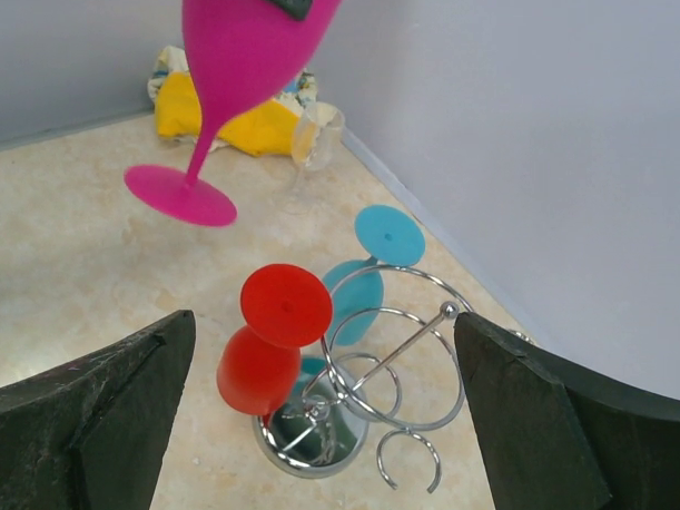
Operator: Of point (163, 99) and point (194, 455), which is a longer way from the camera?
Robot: Point (163, 99).
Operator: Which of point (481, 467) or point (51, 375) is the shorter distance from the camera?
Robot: Point (51, 375).
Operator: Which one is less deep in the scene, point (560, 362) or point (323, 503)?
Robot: Point (560, 362).
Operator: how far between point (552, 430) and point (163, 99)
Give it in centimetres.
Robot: 74.8 centimeters.
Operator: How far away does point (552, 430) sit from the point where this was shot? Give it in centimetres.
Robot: 8.5 centimeters.
